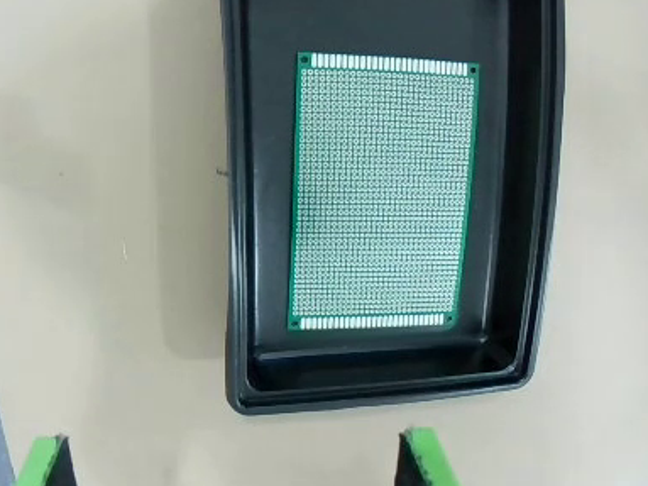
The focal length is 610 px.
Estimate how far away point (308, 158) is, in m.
0.247
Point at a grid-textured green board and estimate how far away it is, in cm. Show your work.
Position in the image: (383, 122)
Edge pixels: (379, 327), (388, 56)
Size in the image = √((388 − 379)² + (327 − 56)²) = 271 px
True size ≈ 11.9 cm
Depth = focal length × true size ÷ size in the image = 610 × 11.9 ÷ 271 = 26.8 cm
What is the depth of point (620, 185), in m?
0.262
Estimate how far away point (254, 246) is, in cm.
25.4
